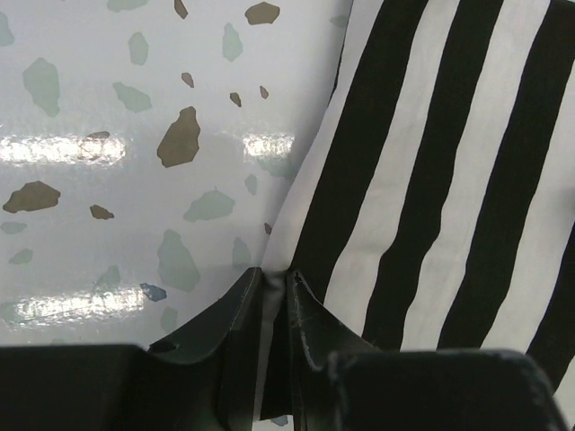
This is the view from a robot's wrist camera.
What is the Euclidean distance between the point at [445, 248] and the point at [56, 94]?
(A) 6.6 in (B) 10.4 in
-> A
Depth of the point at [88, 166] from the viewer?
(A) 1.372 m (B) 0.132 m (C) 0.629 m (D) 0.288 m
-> B
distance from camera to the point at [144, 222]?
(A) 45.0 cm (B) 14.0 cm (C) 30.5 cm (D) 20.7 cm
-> B
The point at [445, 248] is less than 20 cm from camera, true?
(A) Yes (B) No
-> A
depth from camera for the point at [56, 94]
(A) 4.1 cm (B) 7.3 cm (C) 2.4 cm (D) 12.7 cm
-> D
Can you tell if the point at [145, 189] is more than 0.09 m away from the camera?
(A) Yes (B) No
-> A
